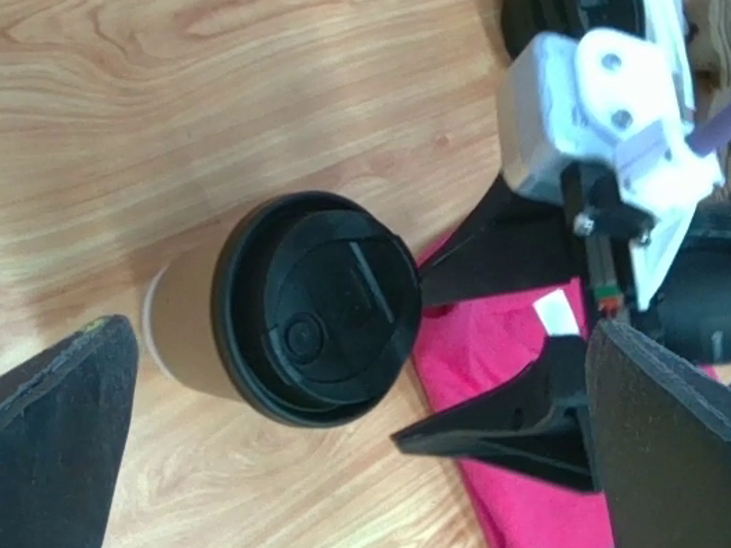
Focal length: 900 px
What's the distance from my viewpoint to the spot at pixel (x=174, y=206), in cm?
40.8 centimeters
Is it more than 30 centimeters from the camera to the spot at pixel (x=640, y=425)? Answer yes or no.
no
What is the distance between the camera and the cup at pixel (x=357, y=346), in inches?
13.2 inches
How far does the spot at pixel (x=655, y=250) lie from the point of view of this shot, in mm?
260 millimeters
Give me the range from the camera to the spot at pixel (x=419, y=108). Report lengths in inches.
20.1 inches
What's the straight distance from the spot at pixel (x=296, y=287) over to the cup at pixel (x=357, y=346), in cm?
3.4 centimeters
